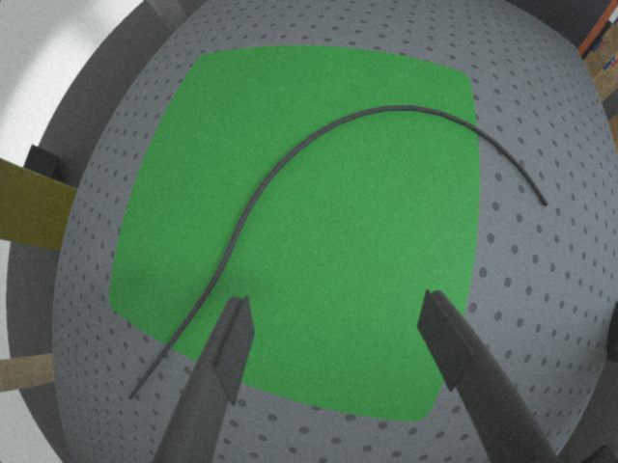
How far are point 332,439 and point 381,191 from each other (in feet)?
0.68

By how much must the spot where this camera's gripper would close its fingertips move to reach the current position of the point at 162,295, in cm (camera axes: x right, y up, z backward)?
(-14.8, -2.6, -9.8)

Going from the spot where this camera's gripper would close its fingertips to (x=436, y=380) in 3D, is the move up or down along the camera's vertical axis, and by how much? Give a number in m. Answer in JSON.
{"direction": "down", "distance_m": 0.083}

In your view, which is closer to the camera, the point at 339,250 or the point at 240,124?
the point at 339,250

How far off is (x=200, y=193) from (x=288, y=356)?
157mm

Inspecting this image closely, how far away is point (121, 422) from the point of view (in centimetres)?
17.2

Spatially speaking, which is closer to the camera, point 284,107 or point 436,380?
point 436,380

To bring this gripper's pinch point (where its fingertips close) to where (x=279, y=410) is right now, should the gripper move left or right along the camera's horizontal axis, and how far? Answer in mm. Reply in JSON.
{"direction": "left", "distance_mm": 36}

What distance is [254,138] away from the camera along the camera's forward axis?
0.20 meters

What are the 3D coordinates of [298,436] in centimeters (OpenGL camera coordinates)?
(-0.9, -17.3, -15.0)

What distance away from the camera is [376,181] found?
0.582 feet

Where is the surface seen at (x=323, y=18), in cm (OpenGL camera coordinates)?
(1.8, 27.7, -22.5)

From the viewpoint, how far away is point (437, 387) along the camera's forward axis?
142 mm

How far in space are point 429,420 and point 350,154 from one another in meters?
0.23

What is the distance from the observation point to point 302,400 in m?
0.16

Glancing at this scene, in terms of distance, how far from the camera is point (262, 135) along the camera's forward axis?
20.0cm

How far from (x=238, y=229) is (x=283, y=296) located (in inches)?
2.47

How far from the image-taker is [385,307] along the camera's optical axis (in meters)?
0.16

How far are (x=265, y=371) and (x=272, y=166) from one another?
0.17 metres

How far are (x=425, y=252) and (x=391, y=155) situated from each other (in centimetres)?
8.1

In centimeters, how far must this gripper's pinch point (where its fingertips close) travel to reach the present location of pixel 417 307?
9.7

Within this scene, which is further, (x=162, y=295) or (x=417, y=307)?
(x=162, y=295)

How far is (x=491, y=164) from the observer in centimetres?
16.5

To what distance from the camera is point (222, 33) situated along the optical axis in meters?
0.25

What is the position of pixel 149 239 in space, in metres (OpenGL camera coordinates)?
(-0.158, -0.008, -0.201)
